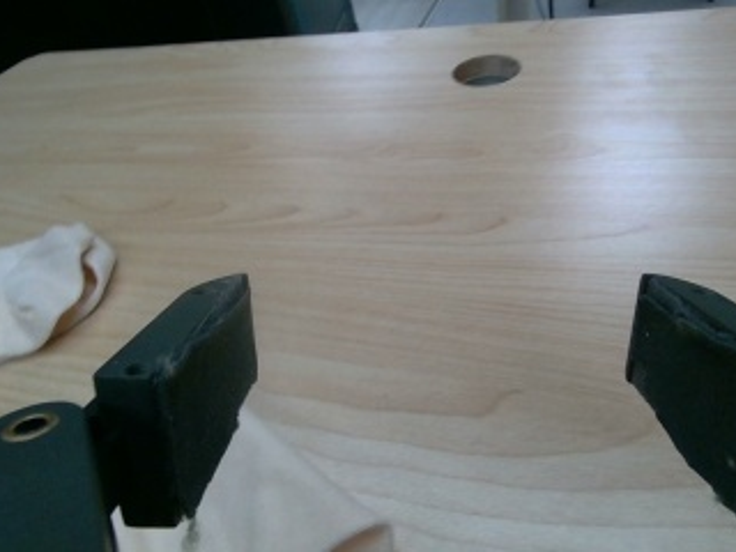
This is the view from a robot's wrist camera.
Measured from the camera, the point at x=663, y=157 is 25.6 centimeters away.
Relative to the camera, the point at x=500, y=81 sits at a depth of 34.9 centimeters.
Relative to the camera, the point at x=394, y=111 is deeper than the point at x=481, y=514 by 18.9 centimeters.
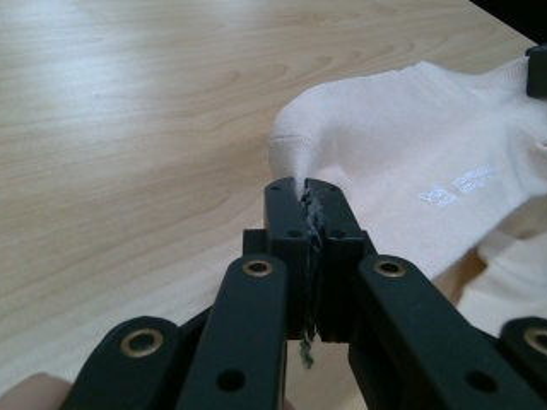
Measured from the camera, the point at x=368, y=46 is 34.2 centimeters away.
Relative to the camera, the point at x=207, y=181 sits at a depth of 19.3 centimeters.
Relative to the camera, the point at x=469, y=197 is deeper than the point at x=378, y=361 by 7.9 centimeters.
